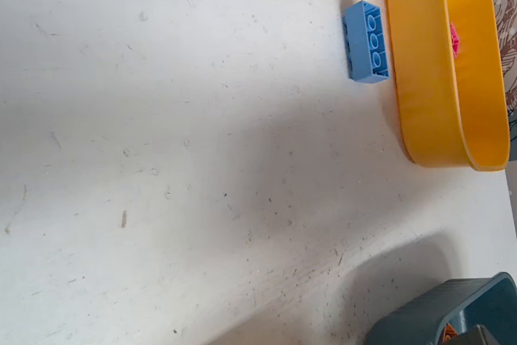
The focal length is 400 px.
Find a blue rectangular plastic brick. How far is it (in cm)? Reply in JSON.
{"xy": [367, 58], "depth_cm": 34.7}
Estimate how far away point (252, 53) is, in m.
0.280
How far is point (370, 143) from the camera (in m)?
0.378
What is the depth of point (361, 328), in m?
0.337
